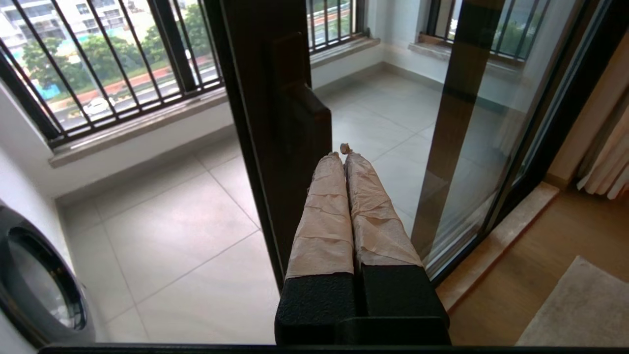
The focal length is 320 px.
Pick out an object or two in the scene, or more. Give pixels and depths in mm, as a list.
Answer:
- handle (304, 128): 331 mm

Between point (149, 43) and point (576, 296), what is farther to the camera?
point (149, 43)

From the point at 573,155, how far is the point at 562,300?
2.174 ft

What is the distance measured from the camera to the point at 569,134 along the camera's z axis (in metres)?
1.415

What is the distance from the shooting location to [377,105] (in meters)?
2.386

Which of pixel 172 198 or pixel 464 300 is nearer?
pixel 464 300

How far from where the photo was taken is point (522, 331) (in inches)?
44.89

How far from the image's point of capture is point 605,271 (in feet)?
4.283

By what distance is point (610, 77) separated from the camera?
119.5cm

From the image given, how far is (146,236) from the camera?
60.41 inches

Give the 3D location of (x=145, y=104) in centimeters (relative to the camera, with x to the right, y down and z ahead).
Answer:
(-101.2, -46.0, 187.3)

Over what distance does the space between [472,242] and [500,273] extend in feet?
0.534

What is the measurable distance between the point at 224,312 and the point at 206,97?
129.7 cm

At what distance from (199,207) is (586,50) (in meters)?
1.776

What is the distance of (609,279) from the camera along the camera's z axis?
4.200ft

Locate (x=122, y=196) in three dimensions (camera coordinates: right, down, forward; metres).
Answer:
(-1.054, 0.076, 1.718)

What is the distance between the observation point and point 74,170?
1.679 metres
